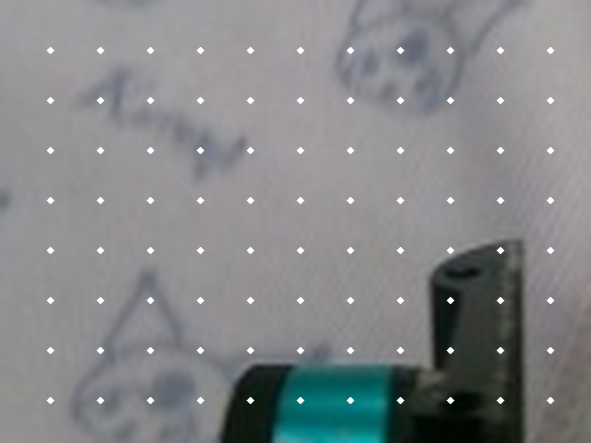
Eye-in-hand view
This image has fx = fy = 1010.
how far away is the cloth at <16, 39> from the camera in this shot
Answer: 17.6 cm
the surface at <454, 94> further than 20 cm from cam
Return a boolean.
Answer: false
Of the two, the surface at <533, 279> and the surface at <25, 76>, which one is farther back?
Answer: the surface at <25, 76>
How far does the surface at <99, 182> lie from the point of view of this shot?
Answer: 15.5 cm
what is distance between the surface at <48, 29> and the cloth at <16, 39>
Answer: 0.5 cm
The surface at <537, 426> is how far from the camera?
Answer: 11.5 cm
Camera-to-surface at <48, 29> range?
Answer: 17.5 cm
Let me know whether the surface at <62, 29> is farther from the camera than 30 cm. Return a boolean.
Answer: false
